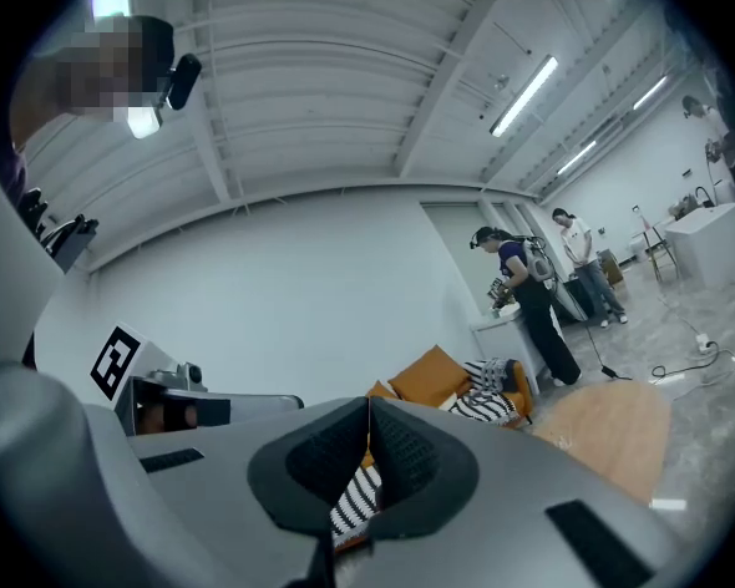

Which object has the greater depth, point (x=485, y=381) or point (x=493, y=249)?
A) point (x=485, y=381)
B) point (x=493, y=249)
B
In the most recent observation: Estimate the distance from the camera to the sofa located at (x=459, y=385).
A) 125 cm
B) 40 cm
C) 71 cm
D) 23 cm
A
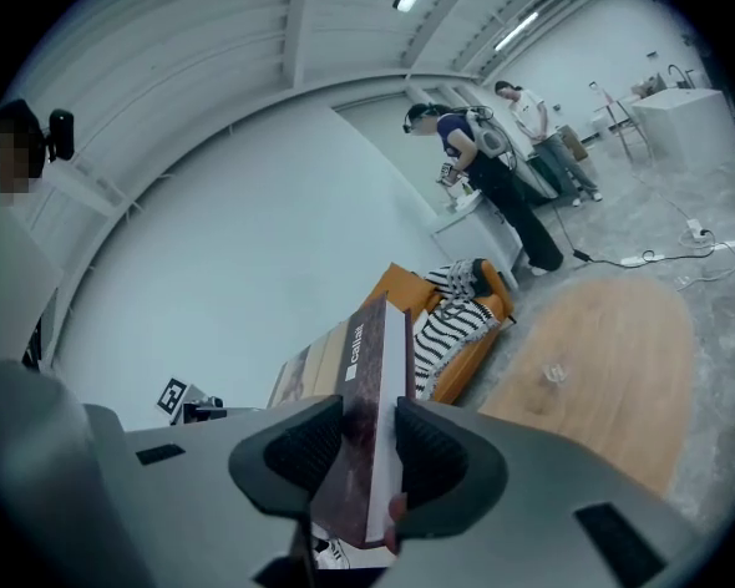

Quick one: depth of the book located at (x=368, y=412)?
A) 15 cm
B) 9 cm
B
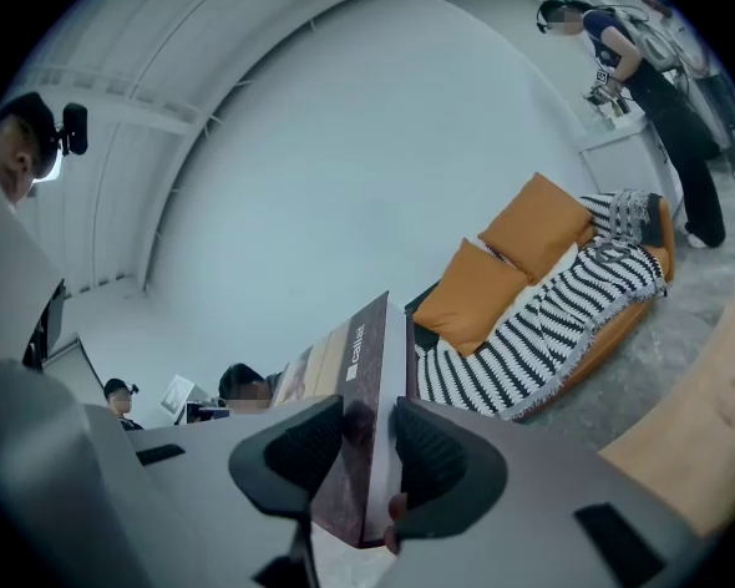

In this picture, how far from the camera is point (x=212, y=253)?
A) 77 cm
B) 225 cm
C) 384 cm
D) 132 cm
D
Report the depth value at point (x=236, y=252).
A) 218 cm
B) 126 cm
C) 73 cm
B
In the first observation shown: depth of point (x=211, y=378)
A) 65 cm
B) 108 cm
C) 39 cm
B
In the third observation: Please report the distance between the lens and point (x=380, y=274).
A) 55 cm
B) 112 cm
B
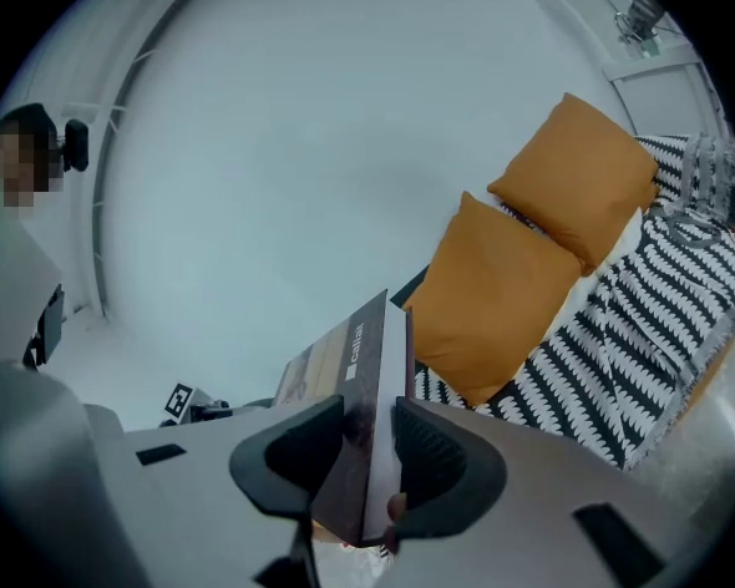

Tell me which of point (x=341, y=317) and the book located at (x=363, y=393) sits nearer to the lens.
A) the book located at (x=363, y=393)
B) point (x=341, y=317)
A
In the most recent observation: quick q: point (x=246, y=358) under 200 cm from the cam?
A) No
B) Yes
B
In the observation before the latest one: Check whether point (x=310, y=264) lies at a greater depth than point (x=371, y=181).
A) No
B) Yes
B
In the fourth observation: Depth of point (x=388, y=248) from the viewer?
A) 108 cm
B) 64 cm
B
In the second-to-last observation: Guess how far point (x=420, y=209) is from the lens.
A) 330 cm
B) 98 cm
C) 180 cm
B
